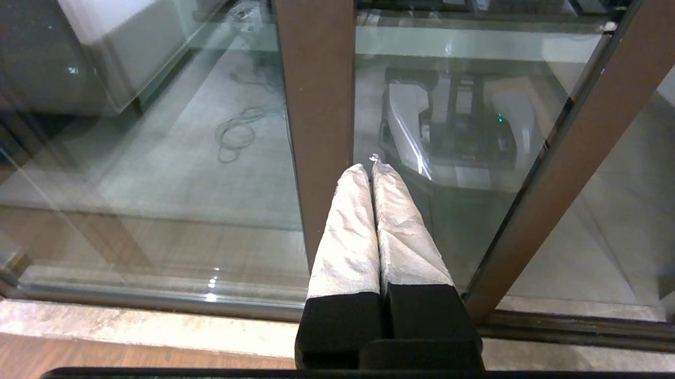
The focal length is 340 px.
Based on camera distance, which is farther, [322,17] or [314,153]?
[314,153]

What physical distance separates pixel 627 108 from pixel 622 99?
2.0 cm

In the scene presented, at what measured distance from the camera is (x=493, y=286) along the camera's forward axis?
0.835 meters

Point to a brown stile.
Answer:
(317, 105)

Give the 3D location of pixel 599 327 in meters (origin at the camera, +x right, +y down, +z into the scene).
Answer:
(0.719, 0.370, 0.937)

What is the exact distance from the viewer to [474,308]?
920 millimetres

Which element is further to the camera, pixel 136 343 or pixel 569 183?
pixel 136 343

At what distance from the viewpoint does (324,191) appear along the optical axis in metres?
0.512

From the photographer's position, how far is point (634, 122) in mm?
469

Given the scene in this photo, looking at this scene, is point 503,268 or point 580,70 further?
point 503,268

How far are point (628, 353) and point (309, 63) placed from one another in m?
1.113

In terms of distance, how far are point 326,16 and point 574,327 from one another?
3.472ft

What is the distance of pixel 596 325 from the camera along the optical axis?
93.3cm

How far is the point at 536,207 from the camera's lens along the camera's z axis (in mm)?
616

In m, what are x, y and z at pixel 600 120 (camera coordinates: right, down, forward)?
(0.363, -0.102, 0.470)

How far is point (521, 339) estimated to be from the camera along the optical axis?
95.6 cm

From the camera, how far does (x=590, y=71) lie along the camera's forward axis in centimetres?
42.7
